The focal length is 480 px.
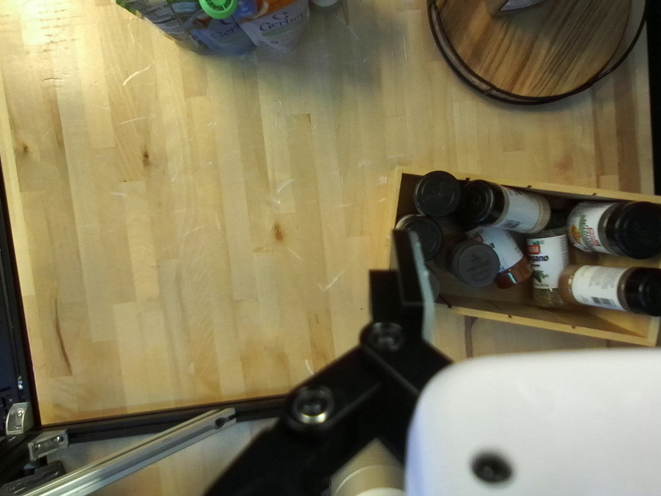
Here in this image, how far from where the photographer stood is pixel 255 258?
22.84 inches

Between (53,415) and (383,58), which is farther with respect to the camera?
(53,415)

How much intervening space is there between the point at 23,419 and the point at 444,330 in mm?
508

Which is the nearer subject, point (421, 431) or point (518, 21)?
point (421, 431)

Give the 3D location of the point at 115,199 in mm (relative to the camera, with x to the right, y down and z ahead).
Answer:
(-249, -57, 574)

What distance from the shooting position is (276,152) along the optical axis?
569 millimetres

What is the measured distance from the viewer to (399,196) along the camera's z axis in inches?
19.99

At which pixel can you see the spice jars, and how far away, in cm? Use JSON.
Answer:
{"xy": [600, 287], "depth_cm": 46.5}

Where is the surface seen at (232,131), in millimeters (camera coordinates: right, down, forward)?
(-113, -136, 567)

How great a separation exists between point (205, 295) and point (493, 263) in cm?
33.4

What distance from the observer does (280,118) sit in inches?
22.24

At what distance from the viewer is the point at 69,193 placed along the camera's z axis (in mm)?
573

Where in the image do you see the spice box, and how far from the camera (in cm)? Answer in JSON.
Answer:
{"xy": [559, 324], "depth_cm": 48.0}

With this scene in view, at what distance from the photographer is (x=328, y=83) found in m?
0.561

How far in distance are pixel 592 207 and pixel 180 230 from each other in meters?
0.460

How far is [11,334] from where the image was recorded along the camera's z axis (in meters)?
0.585

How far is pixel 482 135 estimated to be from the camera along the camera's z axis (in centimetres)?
56.5

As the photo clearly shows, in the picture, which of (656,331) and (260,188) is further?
(260,188)

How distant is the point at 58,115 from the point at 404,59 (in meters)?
0.404
